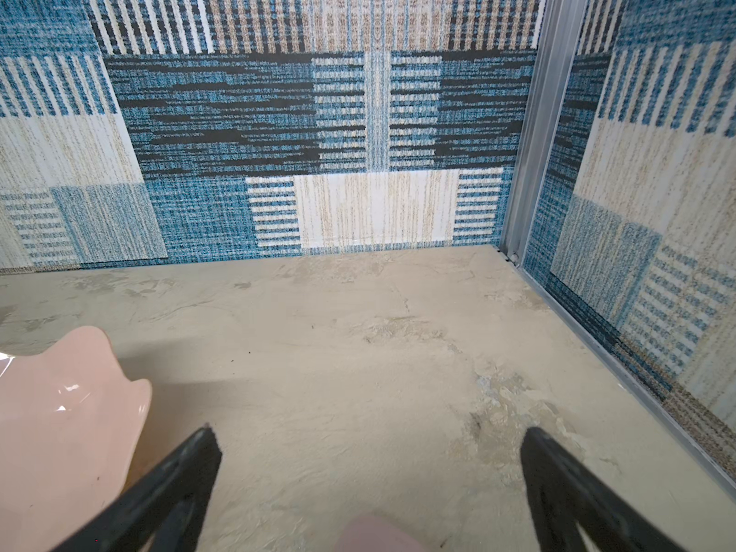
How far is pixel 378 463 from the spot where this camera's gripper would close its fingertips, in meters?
0.14

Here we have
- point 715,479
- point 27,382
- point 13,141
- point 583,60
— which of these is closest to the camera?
point 715,479

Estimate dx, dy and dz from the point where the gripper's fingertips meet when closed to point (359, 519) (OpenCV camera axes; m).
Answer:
(-0.005, 0.090, 0.097)

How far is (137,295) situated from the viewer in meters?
0.40

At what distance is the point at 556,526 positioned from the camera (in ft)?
0.27

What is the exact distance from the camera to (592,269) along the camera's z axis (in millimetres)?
382

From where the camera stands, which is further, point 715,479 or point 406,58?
point 406,58

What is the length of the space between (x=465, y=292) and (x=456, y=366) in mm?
122

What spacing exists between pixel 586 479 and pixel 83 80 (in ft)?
1.91

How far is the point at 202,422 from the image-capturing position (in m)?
0.25

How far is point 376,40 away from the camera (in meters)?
0.39

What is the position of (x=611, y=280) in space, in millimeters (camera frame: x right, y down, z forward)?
(280, 4, 354)

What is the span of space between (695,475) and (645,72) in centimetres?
32.7

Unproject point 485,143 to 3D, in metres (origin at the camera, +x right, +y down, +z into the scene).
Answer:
(0.176, -0.187, 0.463)

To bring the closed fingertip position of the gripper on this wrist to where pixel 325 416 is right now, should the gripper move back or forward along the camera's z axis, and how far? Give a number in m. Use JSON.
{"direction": "forward", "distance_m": 0.155}

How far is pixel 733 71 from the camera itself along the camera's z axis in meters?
0.23

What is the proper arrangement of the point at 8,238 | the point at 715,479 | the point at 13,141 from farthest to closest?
the point at 8,238 → the point at 13,141 → the point at 715,479

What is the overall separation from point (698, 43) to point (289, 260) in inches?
18.60

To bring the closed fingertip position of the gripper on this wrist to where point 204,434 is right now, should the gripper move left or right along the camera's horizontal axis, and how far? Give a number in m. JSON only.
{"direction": "left", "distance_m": 0.046}

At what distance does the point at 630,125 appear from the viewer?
1.040ft

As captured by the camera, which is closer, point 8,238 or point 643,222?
point 643,222

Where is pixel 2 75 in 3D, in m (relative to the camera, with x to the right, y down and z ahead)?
(-0.445, -0.229, 0.377)

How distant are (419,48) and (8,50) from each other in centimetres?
49.4

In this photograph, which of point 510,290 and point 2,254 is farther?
point 2,254

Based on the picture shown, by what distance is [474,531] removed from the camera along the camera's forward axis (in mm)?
185

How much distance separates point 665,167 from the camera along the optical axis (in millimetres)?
286

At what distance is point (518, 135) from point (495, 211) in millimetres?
111
